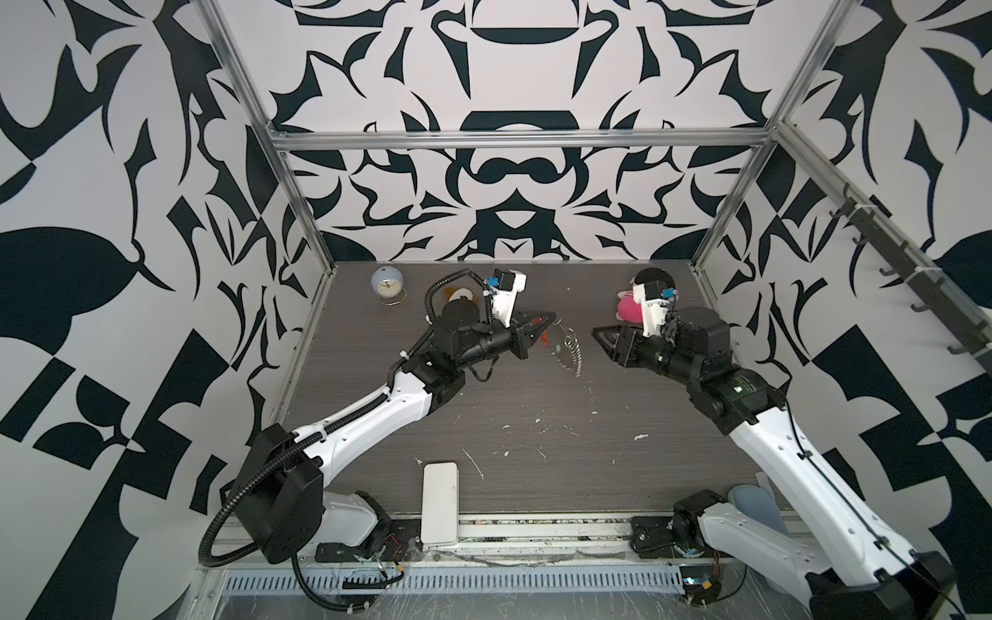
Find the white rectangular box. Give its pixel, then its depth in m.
(440, 480), 0.781 m
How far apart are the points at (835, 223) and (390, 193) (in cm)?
103.7
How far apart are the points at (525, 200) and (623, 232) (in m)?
0.333
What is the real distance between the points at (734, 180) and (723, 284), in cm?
29.7
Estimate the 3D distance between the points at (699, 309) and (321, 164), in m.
0.955
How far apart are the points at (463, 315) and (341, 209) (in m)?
0.747
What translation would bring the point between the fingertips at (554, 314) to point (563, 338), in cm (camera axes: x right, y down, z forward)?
1.9, 4.3, 0.9
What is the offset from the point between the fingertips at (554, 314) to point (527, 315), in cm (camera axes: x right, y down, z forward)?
-5.2, -0.1, -4.7
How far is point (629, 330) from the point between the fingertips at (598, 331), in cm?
10.4
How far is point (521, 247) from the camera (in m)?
1.254
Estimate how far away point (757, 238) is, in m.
1.019
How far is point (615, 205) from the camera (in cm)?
114.4
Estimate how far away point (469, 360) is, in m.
0.634
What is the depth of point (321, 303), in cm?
119.9
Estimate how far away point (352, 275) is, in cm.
122.5
